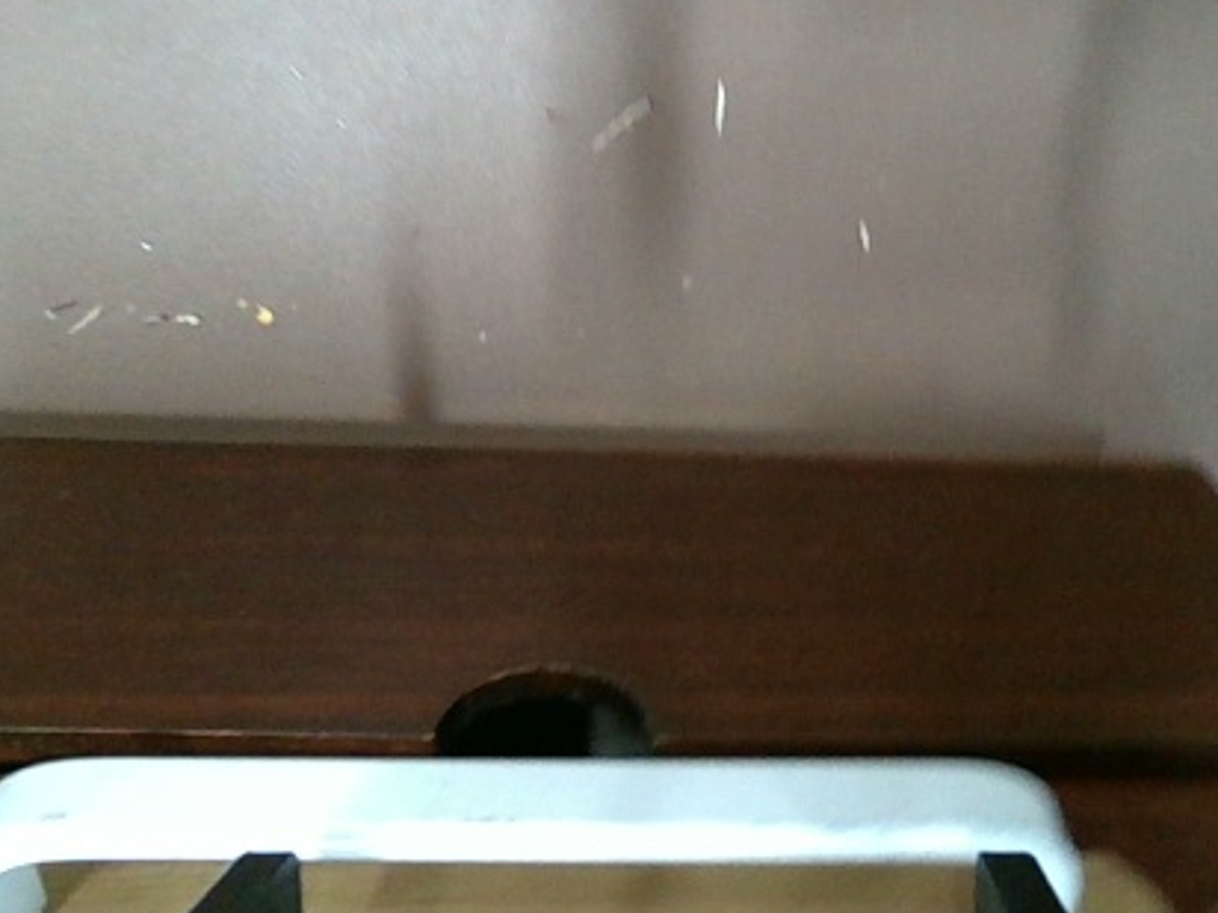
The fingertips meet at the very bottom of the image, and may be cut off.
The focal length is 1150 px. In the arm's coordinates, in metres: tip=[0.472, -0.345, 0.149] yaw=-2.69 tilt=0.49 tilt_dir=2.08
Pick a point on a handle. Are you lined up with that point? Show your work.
Handle: at (501, 816)
Going straight down, the gripper lands at: (650, 361)
Error right in the picture ~ -0.018 m
Error up in the picture ~ 0.012 m, after correcting for the viewing angle (in raw pixels, the point is below the landing spot)
Picture right, in the arm's axes = (cos(yaw), sin(yaw)) = (cos(-2.69), sin(-2.69)) = (-0.900, -0.436)
Picture up, in the arm's axes = (-sin(yaw), cos(yaw)) = (0.436, -0.900)
Move = error right * picture right + error up * picture up = -0.018 * (-0.900, -0.436) + 0.012 * (0.436, -0.900) = (0.021, -0.003) m
New position = tip + move = (0.472, -0.345) + (0.021, -0.003) = (0.493, -0.348) m
Distance to move = sqrt(0.021**2 + (-0.003)**2) = 0.021 m
Lined up (within 0.02 m)? 0.021 >= 0.02, so no
